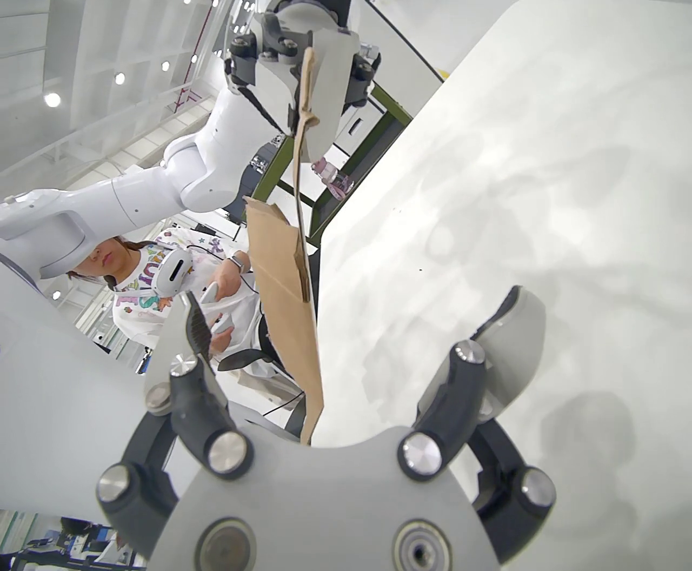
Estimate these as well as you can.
Please tell me whether the surface at 331,296 or the surface at 107,113 is farther from the camera. Tell me briefly.
That's the surface at 107,113.

Which is the far one, the surface at 479,55 or the surface at 100,123? Tell me briefly.
Probably the surface at 100,123.

The surface at 165,369 — depth? Tell me briefly.
The camera is 8.0 cm from the surface at 165,369.

